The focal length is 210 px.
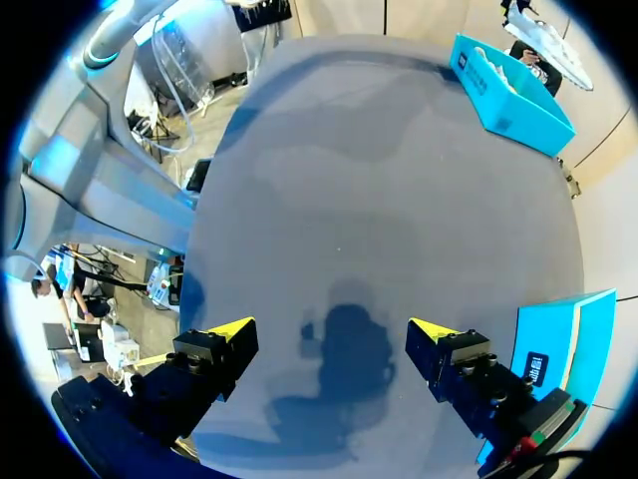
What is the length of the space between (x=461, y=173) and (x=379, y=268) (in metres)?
0.249

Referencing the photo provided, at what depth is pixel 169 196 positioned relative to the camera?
53.6cm

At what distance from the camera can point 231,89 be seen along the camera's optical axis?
1662 millimetres

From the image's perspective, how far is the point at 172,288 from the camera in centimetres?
77.7

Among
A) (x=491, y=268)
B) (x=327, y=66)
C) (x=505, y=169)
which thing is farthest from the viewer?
(x=327, y=66)

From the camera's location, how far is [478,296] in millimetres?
278

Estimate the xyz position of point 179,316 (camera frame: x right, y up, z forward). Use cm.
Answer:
(-30.5, -14.2, 32.0)

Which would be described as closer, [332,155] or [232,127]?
[332,155]

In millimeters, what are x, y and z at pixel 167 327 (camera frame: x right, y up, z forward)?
(-1203, -600, 1095)

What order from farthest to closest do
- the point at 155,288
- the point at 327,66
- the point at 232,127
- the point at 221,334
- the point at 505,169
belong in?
the point at 155,288 → the point at 327,66 → the point at 232,127 → the point at 505,169 → the point at 221,334

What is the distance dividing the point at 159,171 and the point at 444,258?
88.1 cm

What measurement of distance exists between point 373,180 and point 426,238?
0.432ft

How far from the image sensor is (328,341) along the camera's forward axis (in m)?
0.290

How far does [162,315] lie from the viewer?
43.98 inches

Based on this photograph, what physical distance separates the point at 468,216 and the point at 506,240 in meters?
0.099

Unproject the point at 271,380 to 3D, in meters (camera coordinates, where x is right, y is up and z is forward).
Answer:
(-0.099, -0.220, 0.281)

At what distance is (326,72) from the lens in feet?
1.454

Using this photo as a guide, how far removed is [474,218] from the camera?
310 millimetres

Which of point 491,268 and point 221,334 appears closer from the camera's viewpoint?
point 221,334

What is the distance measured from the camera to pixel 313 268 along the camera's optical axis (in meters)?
0.318

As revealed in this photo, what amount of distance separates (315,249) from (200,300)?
23.7 centimetres

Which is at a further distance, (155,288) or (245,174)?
(155,288)

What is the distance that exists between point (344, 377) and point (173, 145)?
246.9 cm
